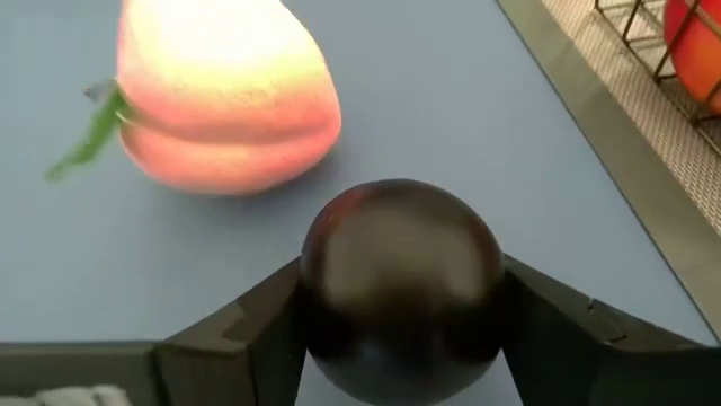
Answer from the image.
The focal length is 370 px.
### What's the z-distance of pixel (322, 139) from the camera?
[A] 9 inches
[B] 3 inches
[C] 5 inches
C

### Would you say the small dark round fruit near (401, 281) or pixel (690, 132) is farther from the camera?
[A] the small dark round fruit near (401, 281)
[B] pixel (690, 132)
B

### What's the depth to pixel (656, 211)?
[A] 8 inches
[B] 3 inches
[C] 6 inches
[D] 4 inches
C

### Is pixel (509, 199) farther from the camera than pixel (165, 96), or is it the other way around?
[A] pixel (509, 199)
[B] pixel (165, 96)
A

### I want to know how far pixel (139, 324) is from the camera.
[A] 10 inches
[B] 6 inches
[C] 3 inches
B

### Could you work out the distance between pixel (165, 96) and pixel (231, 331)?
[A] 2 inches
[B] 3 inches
B

